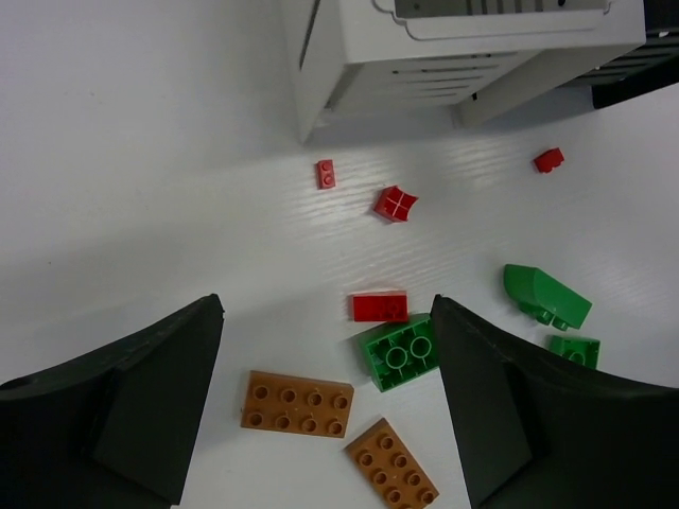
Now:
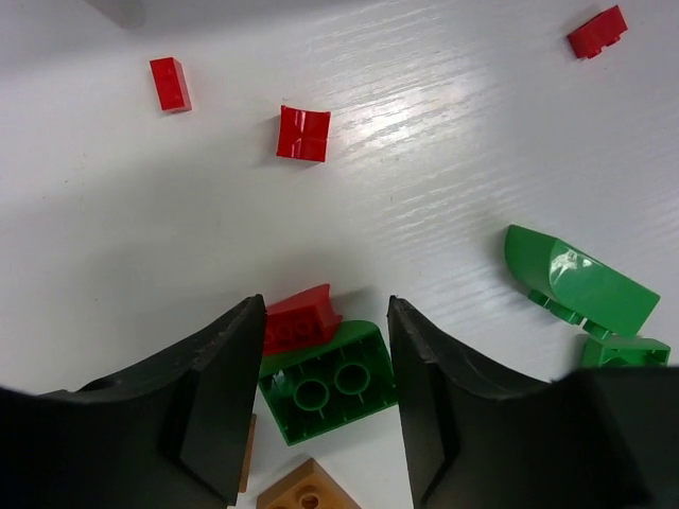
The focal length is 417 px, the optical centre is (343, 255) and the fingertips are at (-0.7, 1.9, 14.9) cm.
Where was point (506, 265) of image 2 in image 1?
[504, 288]
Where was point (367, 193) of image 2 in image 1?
[426, 241]
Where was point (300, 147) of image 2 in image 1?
[396, 211]
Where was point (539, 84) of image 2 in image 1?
[519, 184]
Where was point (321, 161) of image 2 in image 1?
[405, 221]
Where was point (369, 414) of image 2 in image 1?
[429, 371]
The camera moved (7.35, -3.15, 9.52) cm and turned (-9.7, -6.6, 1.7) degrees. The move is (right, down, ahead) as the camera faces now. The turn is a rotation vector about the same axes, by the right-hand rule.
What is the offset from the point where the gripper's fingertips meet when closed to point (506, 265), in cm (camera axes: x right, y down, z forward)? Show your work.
In image 1: (504, 288)
Lens distortion: small
Without the rotation = (504, 288) rotated by (9.7, 6.6, -1.7) degrees = (562, 211)
Disparity in x = 562 - 506 = 56 px
Pixels from centre = 562 - 343 = 219 px
Depth = (focal length × move right - pixels from centre × move ahead) / disparity = (417 × 7.35 - 219 × 9.52) / 56 = (3064.95 - 2084.88) / 56 = 980.07 / 56 = 17.5 cm
Right of the camera = (x - centre x) × depth / focal length = (506 - 343) × 17.5 / 417 = 6.8 cm
Down from the camera = (y - centre y) × depth / focal length = (265 - 255) × 17.5 / 417 = 0.4 cm
Offset = (right, down, depth) - fingertips = (6.8, 0.4, 17.5) - (-0.7, 1.9, 14.9) = (7.5, -1.5, 2.6) cm
Between the fingers? no
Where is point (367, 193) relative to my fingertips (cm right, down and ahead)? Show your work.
In image 1: (426, 241)
Lens distortion: small
Without the rotation = (426, 241) rotated by (9.7, 6.6, -1.7) degrees = (478, 164)
Disparity in x = 478 - 367 = 111 px
Pixels from centre = 478 - 343 = 135 px
Depth = (focal length × move right - pixels from centre × move ahead) / disparity = (417 × 7.35 - 135 × 9.52) / 111 = (3064.95 - 1285.2) / 111 = 1779.75 / 111 = 16.0 cm
Right of the camera = (x - centre x) × depth / focal length = (367 - 343) × 16.0 / 417 = 0.9 cm
Down from the camera = (y - centre y) × depth / focal length = (193 - 255) × 16.0 / 417 = -2.4 cm
Offset = (right, down, depth) - fingertips = (0.9, -2.4, 16.0) - (-0.7, 1.9, 14.9) = (1.6, -4.3, 1.1) cm
Between the fingers? no
